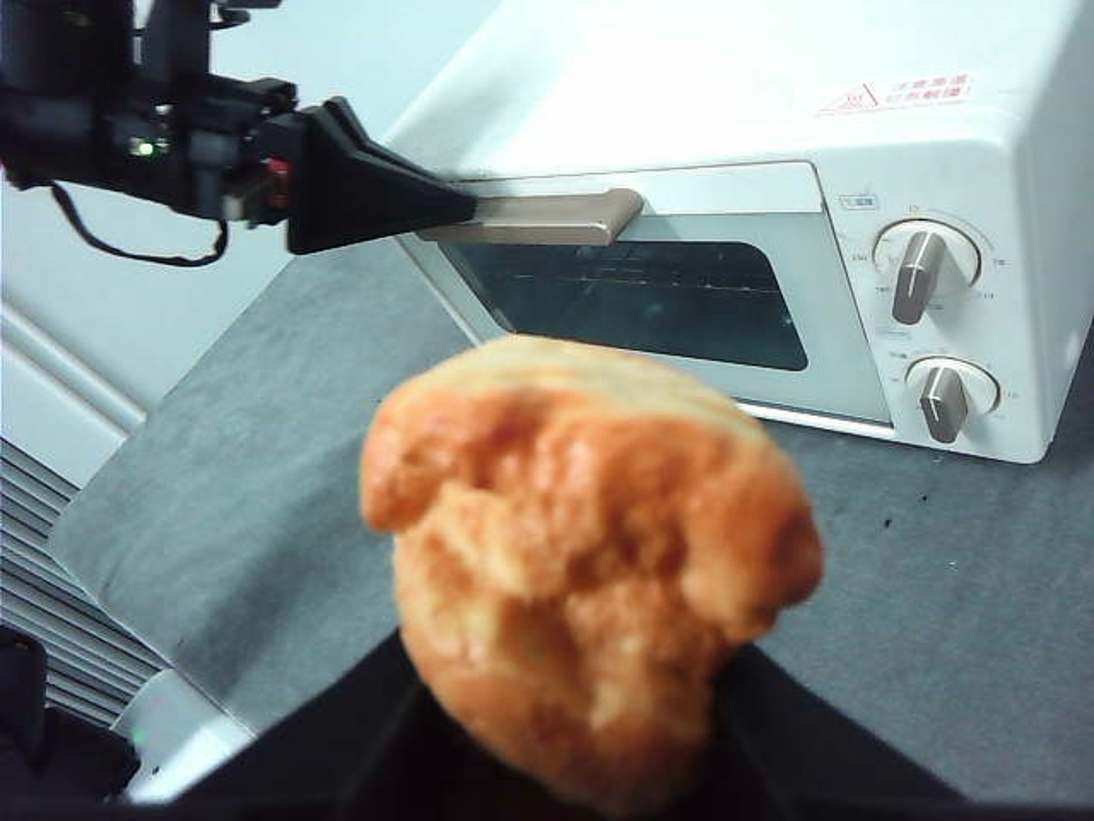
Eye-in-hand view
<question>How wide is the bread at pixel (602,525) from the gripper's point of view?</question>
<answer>roughly 1.8 inches</answer>
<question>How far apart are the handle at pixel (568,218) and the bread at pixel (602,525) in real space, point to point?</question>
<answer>roughly 11.1 inches</answer>
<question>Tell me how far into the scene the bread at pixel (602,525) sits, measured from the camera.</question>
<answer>roughly 3.0 inches</answer>
